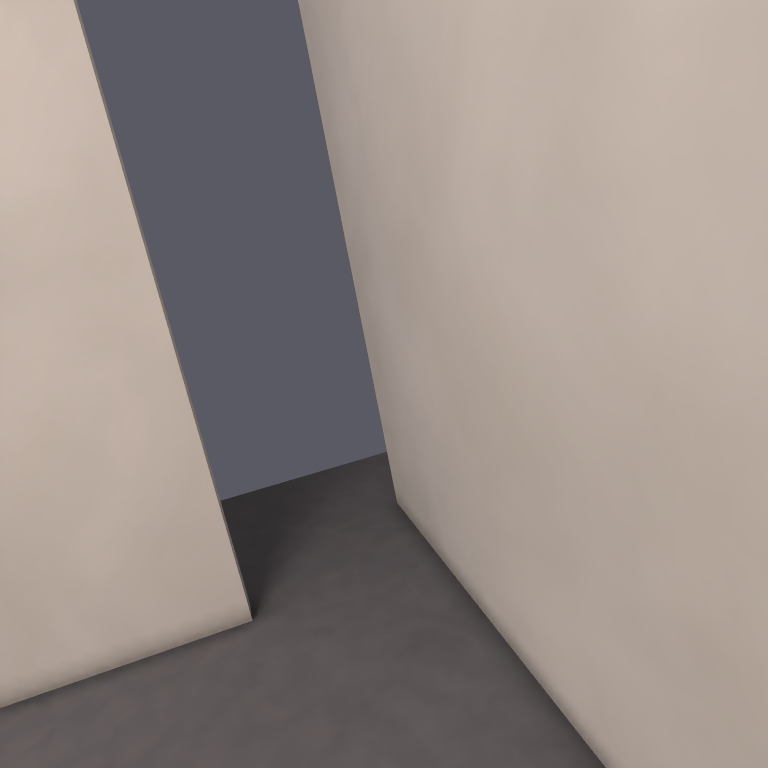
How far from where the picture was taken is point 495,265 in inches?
23.73

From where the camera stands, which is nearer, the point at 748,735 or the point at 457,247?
the point at 748,735

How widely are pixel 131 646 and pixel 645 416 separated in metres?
0.900

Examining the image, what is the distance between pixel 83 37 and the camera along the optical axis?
0.775 meters

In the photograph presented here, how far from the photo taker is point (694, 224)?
351mm

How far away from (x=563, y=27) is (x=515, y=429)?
38.4 centimetres

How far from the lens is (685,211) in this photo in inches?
13.99

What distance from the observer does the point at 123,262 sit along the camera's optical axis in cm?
84.5

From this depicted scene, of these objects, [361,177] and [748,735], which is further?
[361,177]

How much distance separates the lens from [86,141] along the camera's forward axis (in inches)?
31.52

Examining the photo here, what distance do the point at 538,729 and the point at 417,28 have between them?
32.05 inches

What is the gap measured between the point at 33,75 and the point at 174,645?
870 millimetres

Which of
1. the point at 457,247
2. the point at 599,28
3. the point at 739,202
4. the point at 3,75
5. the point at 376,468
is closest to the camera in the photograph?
the point at 739,202

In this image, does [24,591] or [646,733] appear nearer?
[646,733]

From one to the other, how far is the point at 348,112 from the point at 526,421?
0.607 m

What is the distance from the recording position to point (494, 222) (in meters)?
0.582

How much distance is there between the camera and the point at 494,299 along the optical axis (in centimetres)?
62.4

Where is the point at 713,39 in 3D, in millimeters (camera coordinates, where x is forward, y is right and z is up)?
(310, 172, 180)

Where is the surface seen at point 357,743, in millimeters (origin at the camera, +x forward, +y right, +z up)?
(743, -33, -450)

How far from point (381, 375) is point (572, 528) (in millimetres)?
640

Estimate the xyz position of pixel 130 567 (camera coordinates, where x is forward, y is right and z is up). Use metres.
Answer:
(0.940, -0.401, -0.290)

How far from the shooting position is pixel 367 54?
0.799 metres

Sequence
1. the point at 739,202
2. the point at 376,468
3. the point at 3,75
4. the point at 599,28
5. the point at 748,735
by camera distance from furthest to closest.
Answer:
the point at 376,468
the point at 3,75
the point at 748,735
the point at 599,28
the point at 739,202
